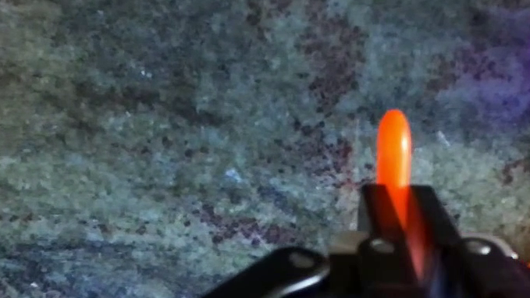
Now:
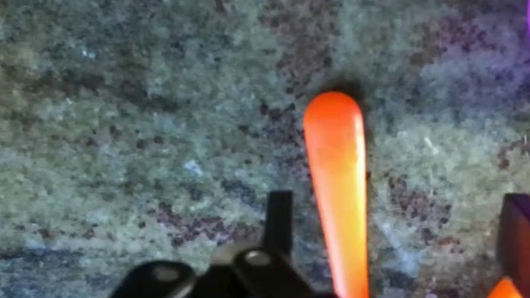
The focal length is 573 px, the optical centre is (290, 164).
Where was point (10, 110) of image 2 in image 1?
[77, 120]
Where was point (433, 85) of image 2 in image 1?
[447, 108]
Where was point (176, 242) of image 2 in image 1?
[216, 239]
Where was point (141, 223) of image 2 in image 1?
[187, 222]
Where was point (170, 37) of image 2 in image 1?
[217, 61]
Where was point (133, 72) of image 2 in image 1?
[184, 91]
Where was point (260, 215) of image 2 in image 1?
[290, 218]
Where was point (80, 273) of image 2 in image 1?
[132, 263]
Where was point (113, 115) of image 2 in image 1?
[166, 127]
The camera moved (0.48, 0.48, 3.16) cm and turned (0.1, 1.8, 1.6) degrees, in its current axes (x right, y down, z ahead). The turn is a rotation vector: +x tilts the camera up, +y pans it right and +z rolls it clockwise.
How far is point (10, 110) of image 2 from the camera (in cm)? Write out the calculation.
Same point in image 1: (77, 120)
Lens distortion: small
Without the rotation = (77, 120) rotated by (-0.1, -1.8, -1.6) degrees = (55, 127)
Disparity in x = 55 − 10 = 45 px
Pixels from centre = 55 − 290 = -235 px
Depth = (focal length × move right − pixels from centre × move ahead) / disparity = (573 × 0.48 − (-235) × 3.16) / 45 = (275.04 − (-742.6)) / 45 = 1017.64 / 45 = 22.6 cm
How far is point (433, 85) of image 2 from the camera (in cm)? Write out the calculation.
Same point in image 1: (447, 108)
Lens distortion: small
Without the rotation = (447, 108) rotated by (-0.1, -1.8, -1.6) degrees = (426, 105)
Disparity in y = 105 − 85 = 20 px
Pixels from centre = 105 − 164 = -59 px
Depth = (focal length × move down − pixels from centre × move ahead) / disparity = (573 × 0.48 − (-59) × 3.16) / 20 = (275.04 − (-186.44)) / 20 = 461.48 / 20 = 23.1 cm
